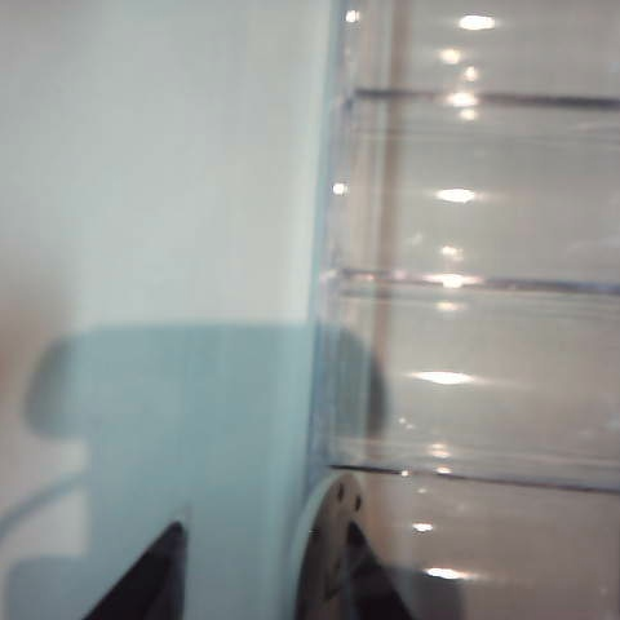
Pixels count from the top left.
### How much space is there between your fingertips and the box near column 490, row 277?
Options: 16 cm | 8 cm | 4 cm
8 cm

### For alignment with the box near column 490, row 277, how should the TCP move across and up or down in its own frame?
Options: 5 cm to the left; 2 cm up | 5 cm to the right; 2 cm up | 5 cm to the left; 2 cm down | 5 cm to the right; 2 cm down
5 cm to the right; 2 cm up

